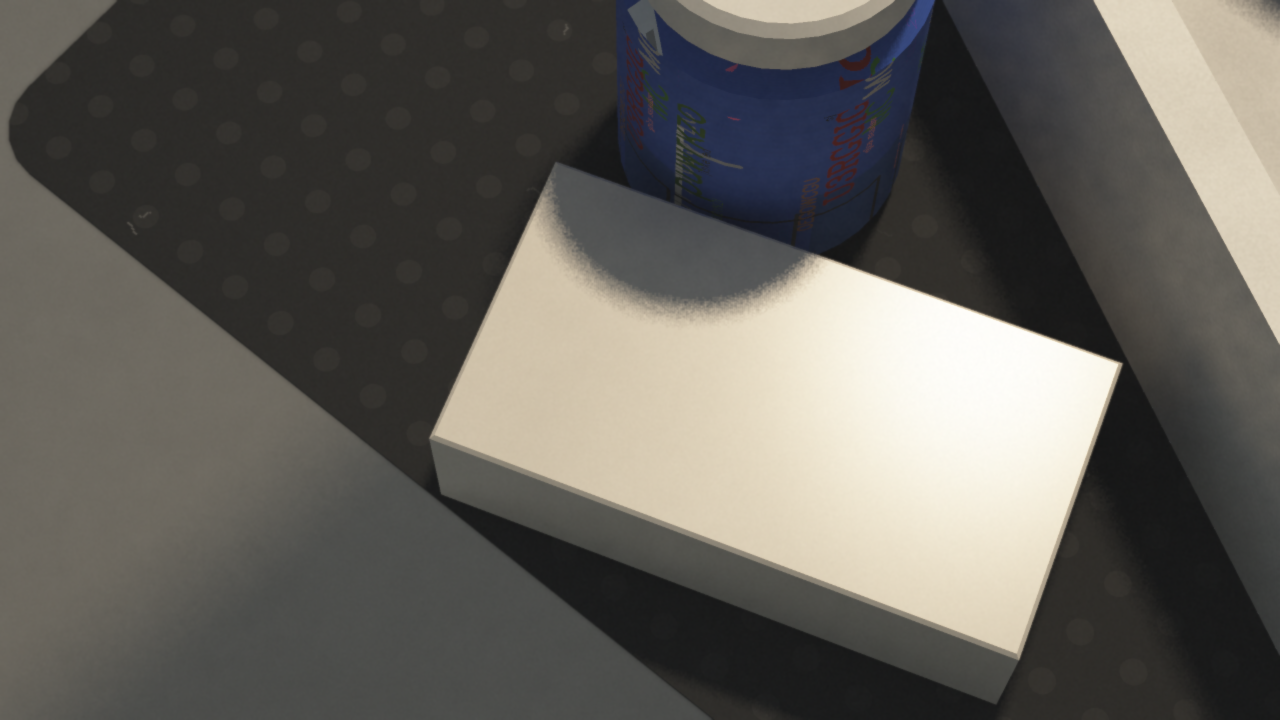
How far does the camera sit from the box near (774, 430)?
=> 0.483 meters
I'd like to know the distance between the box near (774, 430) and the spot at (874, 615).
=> 0.040 meters
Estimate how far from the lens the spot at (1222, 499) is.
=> 0.500 meters
